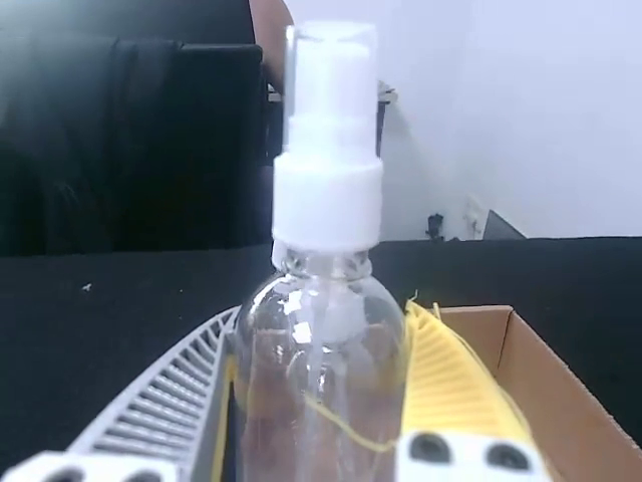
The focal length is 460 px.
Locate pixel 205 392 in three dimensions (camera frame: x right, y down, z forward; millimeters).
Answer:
(-21, 32, 93)

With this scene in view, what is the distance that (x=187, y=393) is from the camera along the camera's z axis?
9.2 centimetres

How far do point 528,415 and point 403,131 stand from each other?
1.383 metres

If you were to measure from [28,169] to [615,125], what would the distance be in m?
0.920

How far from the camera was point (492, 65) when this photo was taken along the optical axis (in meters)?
1.217

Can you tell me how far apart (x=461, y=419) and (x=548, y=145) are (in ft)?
3.560

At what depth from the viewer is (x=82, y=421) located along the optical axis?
0.872 ft

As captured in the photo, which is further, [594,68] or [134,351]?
[594,68]

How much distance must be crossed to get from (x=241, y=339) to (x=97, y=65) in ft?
1.584

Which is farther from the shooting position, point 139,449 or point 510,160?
point 510,160

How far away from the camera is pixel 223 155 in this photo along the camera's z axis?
0.582m

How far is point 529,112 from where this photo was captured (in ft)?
3.540

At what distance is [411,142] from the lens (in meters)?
1.554

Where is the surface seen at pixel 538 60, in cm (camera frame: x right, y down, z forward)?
(51.1, -39.1, 102.3)

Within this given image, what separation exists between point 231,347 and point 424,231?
162.4cm

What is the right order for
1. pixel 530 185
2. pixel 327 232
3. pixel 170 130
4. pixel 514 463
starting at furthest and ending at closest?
pixel 530 185, pixel 170 130, pixel 327 232, pixel 514 463

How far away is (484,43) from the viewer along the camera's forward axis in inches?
49.00

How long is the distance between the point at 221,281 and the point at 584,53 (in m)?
0.861

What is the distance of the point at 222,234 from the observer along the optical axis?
62.6 cm

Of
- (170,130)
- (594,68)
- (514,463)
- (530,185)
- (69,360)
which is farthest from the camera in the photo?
(530,185)

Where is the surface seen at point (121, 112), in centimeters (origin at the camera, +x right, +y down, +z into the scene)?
(-21.2, -13.9, 51.7)

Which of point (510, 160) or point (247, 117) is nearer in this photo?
point (247, 117)

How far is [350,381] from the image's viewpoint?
3.84 inches
